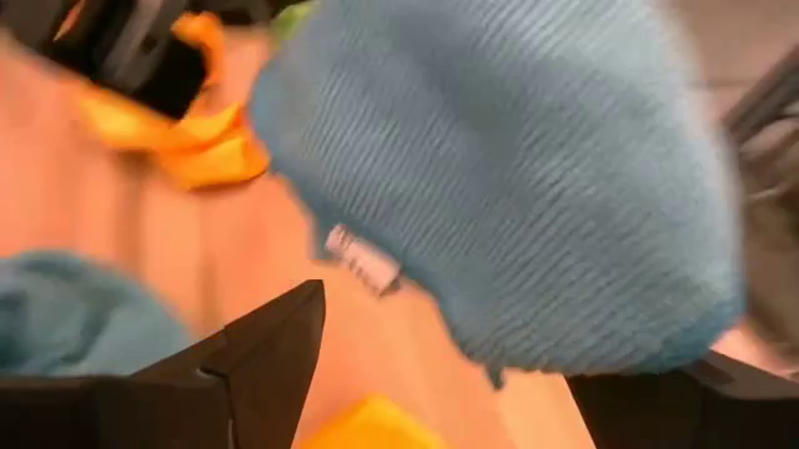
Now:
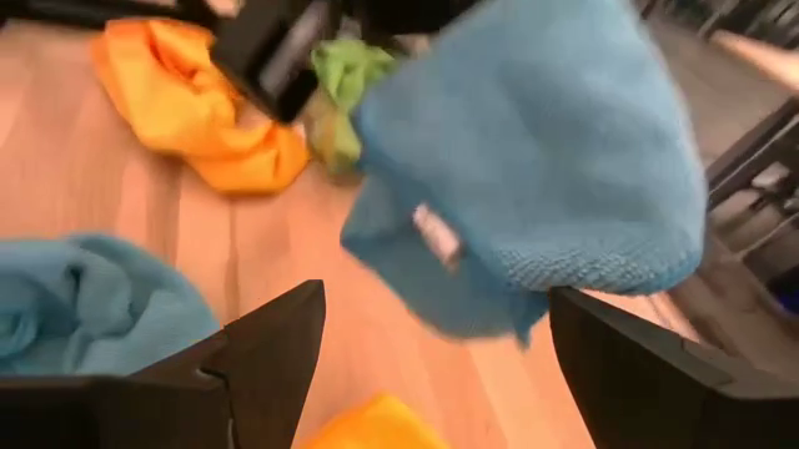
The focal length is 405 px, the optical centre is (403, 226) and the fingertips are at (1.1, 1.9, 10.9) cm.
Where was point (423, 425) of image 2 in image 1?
[420, 427]
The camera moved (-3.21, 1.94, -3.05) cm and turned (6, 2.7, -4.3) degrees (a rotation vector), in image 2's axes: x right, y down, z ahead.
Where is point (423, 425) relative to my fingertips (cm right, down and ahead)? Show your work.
Match in image 1: (420, 427)
Lens distortion: small
Corrected for the turn = (420, 427) rotated by (-6, -2.7, 4.3) degrees = (384, 483)
Shift in y = 483 − 425 = 58 px
Pixels from centre = 483 − 226 = 257 px
Depth = (focal length × move down − pixels from centre × move ahead) ÷ shift = (405 × 1.94 − 257 × (-3.05)) ÷ 58 = (785.7 − (-783.85)) ÷ 58 = 1569.55 ÷ 58 = 27.1 cm
Right of the camera = (x − centre x) × depth ÷ focal length = (423 − 403) × 27.1 ÷ 405 = 1.3 cm
Down from the camera = (y − centre y) × depth ÷ focal length = (425 − 226) × 27.1 ÷ 405 = 13.3 cm
From the fingertips = (right, down, depth) − fingertips = (1.3, 13.3, 27.1) − (1.1, 1.9, 10.9) = (0.2, 11.4, 16.2) cm
Between the fingers? no
